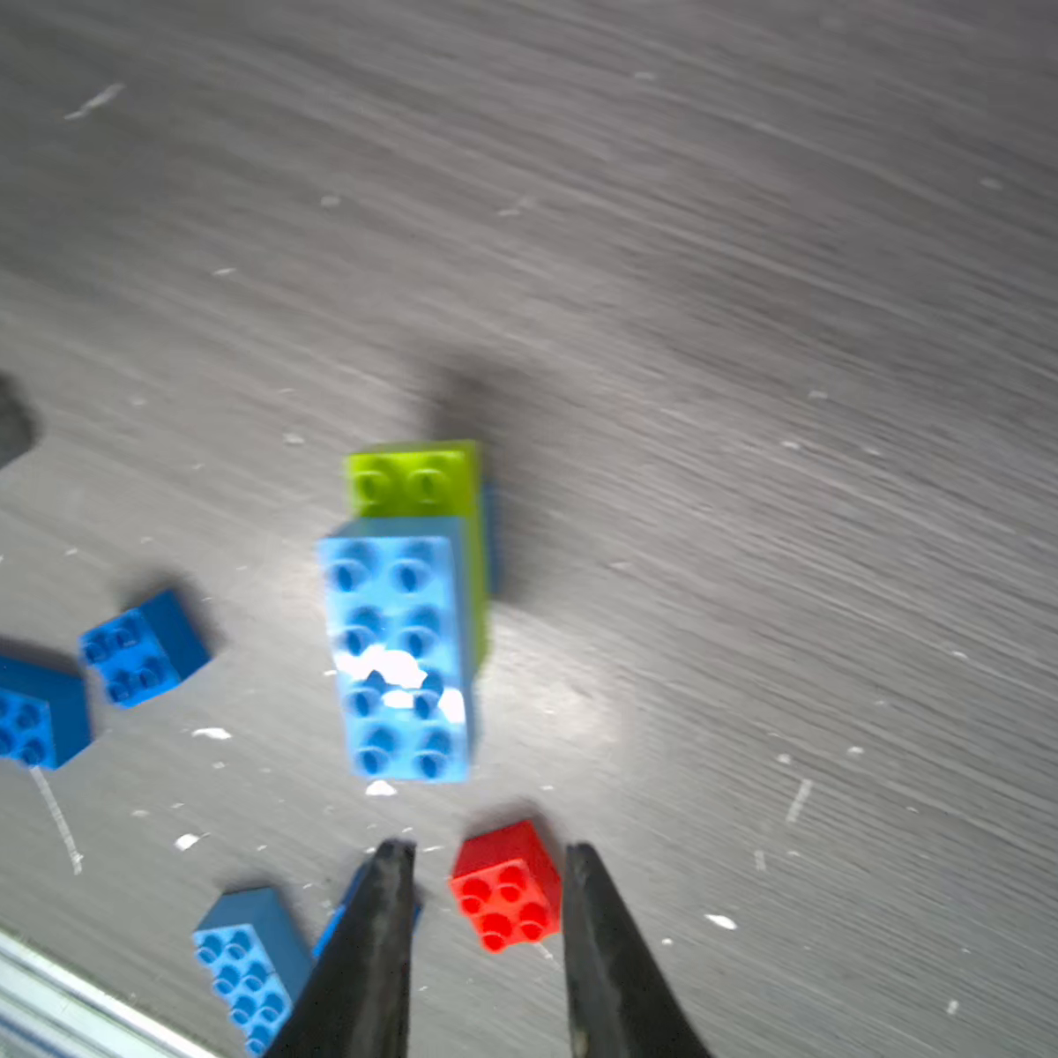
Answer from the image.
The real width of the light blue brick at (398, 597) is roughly 34 millimetres.
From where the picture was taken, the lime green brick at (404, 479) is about 150 millimetres away.
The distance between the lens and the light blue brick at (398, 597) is 142 millimetres.
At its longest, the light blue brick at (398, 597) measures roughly 66 millimetres.
